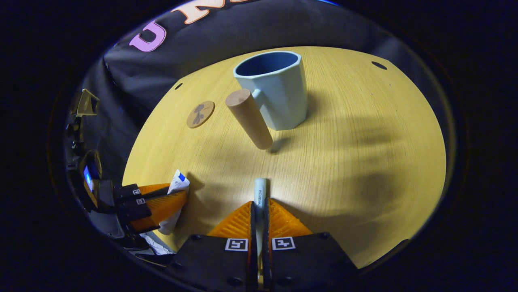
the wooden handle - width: 2.0 cm
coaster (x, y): (200,114)
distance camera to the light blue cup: 10.7 cm
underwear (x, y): not in the image
